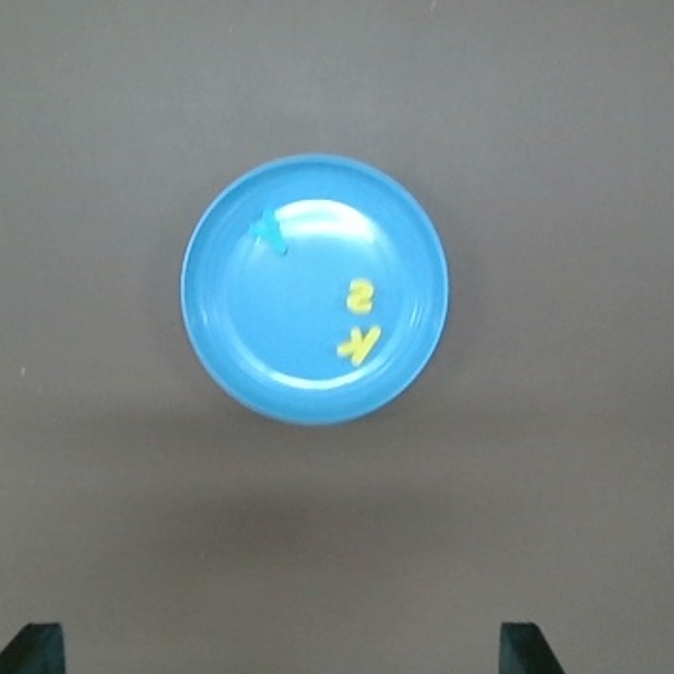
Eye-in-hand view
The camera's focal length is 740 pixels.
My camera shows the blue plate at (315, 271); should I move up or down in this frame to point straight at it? Up.
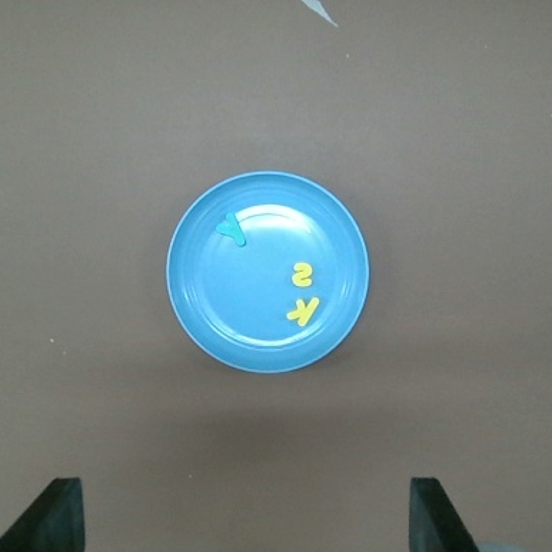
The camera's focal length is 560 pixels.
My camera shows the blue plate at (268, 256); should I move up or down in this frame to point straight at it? Up.
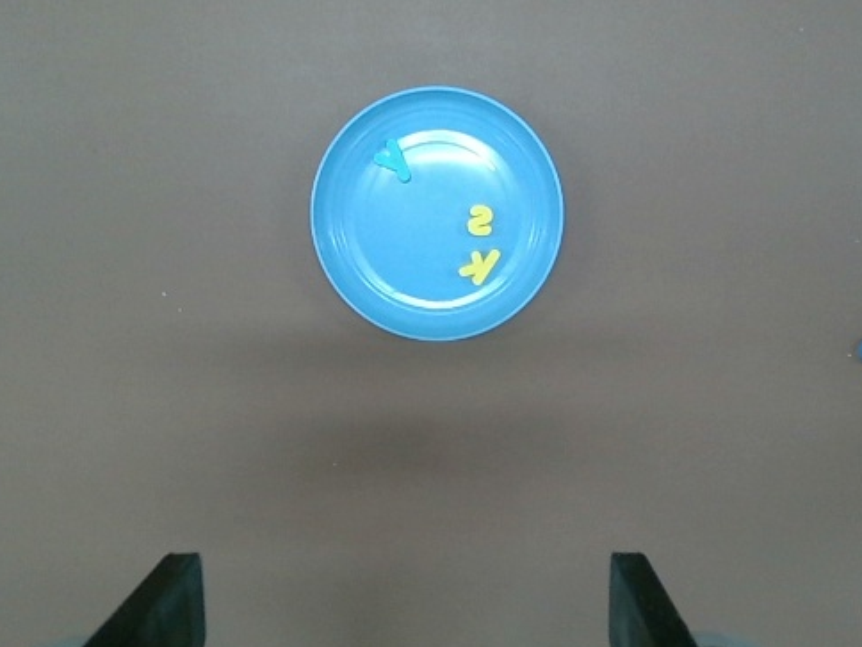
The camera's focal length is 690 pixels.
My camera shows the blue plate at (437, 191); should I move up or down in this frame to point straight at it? Up.
